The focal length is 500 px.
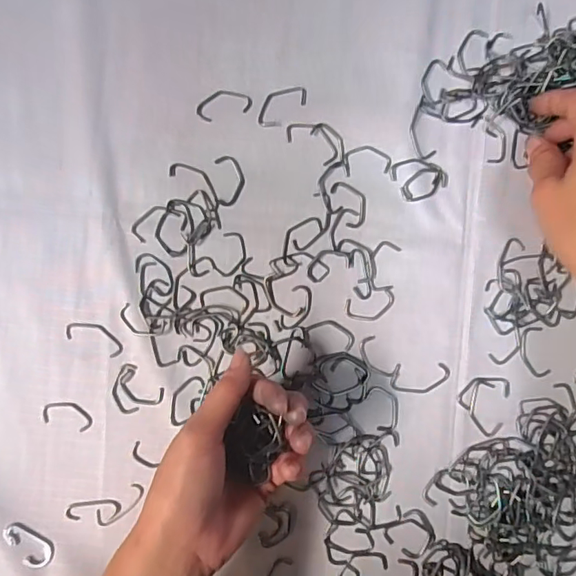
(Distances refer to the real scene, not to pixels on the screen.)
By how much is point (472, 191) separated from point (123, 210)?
0.808 feet

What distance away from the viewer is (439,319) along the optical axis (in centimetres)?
35.2

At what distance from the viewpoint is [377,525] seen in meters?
0.352

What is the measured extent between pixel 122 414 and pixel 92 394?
1.02 inches

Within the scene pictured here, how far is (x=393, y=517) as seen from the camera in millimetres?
352

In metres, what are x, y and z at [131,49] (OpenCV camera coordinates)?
(-0.109, -0.166, 0.346)

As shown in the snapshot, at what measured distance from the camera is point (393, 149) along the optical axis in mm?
348

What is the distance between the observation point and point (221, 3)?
0.345 metres

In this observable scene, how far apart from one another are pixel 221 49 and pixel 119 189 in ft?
0.395

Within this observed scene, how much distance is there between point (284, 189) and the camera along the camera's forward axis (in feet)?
1.147

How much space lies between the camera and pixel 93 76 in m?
0.346

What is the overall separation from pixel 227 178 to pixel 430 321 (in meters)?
0.175

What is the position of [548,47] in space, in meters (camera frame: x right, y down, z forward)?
(0.178, -0.164, 0.340)

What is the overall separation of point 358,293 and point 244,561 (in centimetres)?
20.6

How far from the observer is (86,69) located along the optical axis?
0.346 metres

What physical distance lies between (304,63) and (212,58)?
65 mm

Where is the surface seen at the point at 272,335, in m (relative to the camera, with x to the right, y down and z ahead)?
(-0.011, 0.034, 0.351)

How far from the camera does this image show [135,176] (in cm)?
34.9
